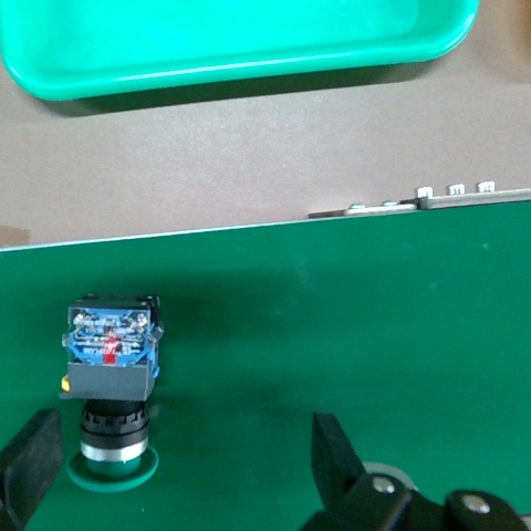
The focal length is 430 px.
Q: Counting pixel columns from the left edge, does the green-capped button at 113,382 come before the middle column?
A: Yes
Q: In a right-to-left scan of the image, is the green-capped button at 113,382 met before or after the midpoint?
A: After
